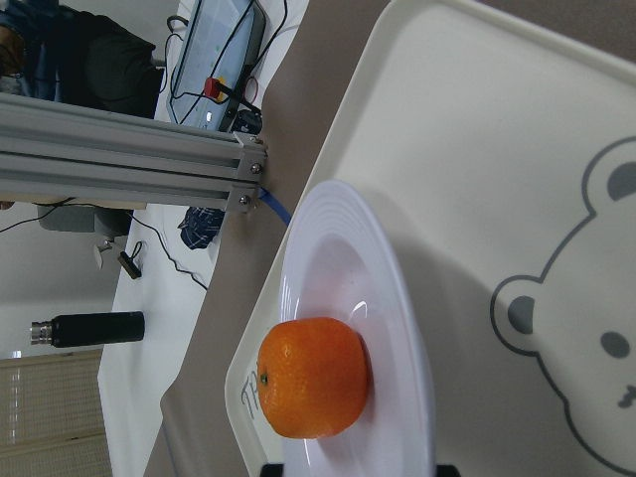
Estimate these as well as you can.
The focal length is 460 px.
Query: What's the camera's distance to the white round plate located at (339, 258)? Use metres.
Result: Approximately 0.247 metres.
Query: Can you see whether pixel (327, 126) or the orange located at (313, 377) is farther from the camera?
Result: Pixel (327, 126).
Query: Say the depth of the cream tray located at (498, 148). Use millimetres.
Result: Approximately 220 millimetres.
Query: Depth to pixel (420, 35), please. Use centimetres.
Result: Approximately 26.4 centimetres.
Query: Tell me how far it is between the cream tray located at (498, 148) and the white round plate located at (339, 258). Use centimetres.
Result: Approximately 9.6 centimetres.
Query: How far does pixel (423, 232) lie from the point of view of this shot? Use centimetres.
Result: Approximately 25.6 centimetres.
